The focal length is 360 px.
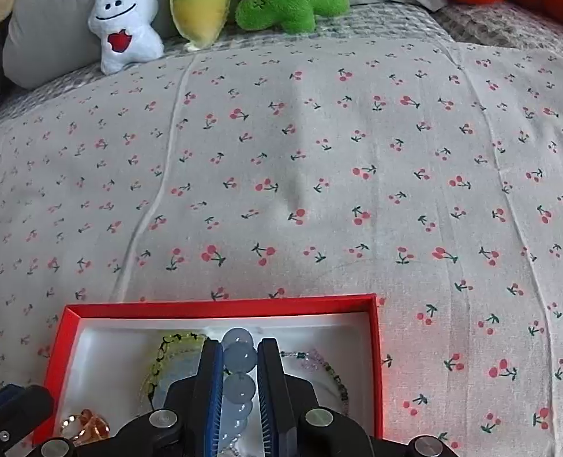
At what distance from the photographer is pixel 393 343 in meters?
0.194

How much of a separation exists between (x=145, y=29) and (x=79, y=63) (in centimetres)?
21.9

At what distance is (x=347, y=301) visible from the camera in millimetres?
161

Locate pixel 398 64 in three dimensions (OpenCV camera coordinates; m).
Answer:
(0.120, -0.164, 0.316)

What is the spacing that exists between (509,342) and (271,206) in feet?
0.631

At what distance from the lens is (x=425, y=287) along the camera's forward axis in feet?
0.676

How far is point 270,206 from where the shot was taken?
10.55 inches

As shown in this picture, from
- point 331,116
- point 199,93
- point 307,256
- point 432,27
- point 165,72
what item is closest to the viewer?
point 307,256

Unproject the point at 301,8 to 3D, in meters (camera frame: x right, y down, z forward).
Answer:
(0.036, -0.315, 0.438)

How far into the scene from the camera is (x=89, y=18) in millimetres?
455

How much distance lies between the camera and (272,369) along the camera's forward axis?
0.096 meters

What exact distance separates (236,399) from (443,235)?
0.188 meters

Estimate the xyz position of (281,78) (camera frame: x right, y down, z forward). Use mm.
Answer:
(2, -146, 325)

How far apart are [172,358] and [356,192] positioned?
0.581ft

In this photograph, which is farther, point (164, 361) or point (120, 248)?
point (120, 248)

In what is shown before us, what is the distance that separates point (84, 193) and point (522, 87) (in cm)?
47.6

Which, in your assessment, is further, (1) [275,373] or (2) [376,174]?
(2) [376,174]

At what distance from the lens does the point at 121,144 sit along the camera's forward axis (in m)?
0.339

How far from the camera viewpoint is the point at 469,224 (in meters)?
0.236

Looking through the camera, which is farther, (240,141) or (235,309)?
(240,141)

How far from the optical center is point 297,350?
6.52 inches

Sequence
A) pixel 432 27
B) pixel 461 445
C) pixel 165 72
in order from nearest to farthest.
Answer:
pixel 461 445 → pixel 165 72 → pixel 432 27

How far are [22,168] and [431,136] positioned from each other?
1.536 feet
